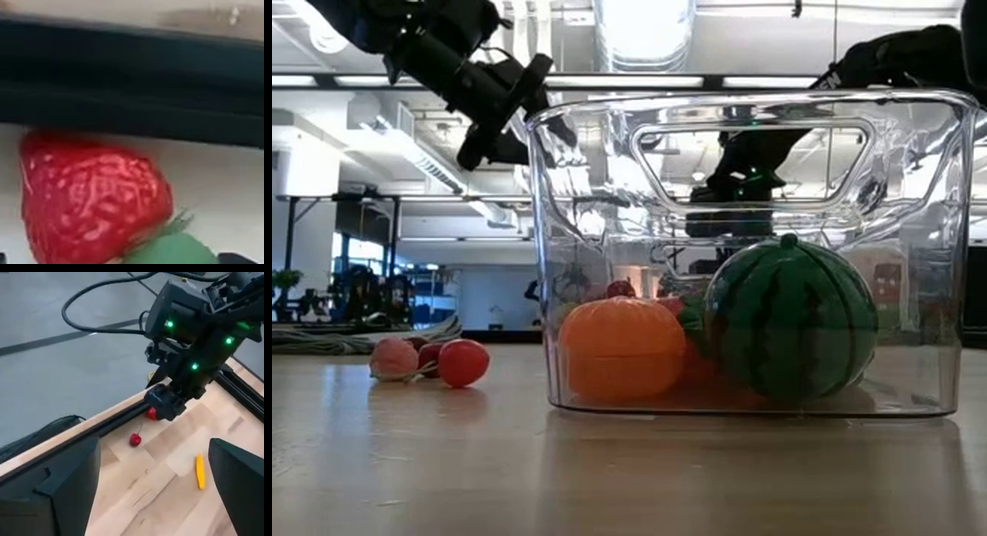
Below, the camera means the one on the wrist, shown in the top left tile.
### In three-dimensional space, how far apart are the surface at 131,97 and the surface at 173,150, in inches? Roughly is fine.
1

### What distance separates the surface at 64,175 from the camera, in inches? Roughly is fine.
4

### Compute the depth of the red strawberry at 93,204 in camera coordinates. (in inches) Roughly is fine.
4

